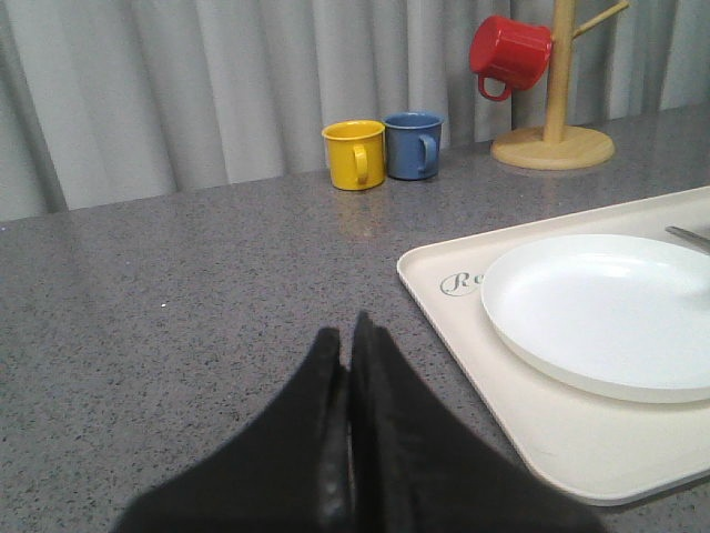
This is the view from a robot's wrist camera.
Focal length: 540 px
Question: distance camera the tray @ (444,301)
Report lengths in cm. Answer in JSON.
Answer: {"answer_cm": 42.9}

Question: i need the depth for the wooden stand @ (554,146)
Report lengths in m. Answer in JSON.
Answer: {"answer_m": 0.703}

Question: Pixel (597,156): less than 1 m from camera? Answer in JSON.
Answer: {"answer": true}

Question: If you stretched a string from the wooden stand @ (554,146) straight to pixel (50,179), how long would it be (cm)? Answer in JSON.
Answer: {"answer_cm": 64.0}

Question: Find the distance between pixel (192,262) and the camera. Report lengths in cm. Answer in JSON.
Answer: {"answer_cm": 53.3}

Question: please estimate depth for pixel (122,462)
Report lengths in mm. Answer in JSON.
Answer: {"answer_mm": 316}

